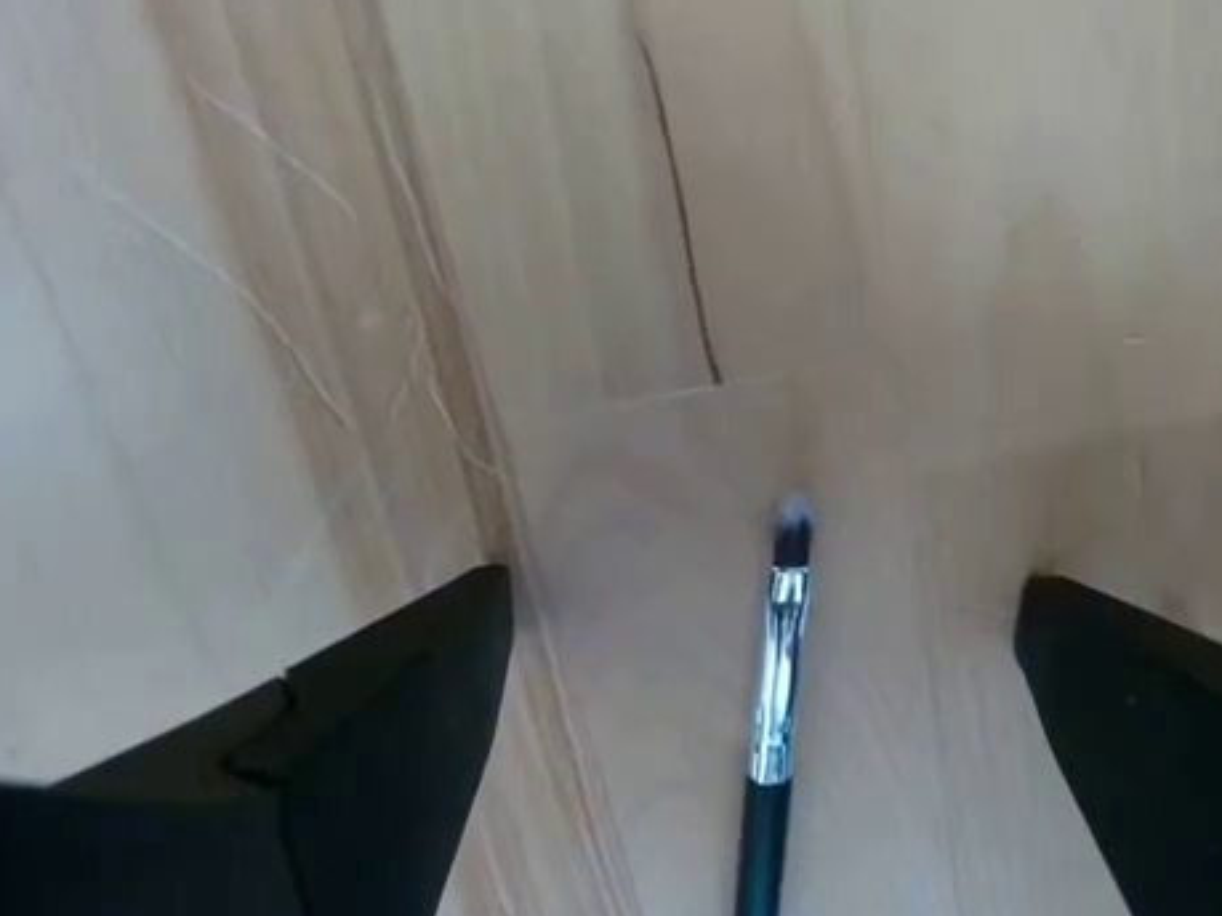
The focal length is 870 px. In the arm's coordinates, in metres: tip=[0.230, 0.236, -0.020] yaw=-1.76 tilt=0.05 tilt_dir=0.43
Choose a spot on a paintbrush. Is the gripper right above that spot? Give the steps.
Paintbrush: at (768, 746)
Going straight down, the gripper lands at: (776, 607)
Offset right in the picture ≈ -0.001 m
Offset up in the picture ≈ -0.016 m
Picture right, in the arm's axes = (cos(yaw), sin(yaw)) = (cos(-1.76), sin(-1.76)) = (-0.188, -0.982)
Picture up, in the arm's axes = (-sin(yaw), cos(yaw)) = (0.982, -0.188)
Move = offset right · picture right + offset up · picture up = -0.001 · (-0.188, -0.982) + (-0.016) · (0.982, -0.188) = (-0.016, 0.004) m
New position = tip + move = (0.230, 0.236) + (-0.016, 0.004) = (0.214, 0.240) m
Length of the move = √((-0.016)² + 0.004²) = 0.016 m
Lined up (within 0.02 m)? 0.016 < 0.02, so yes
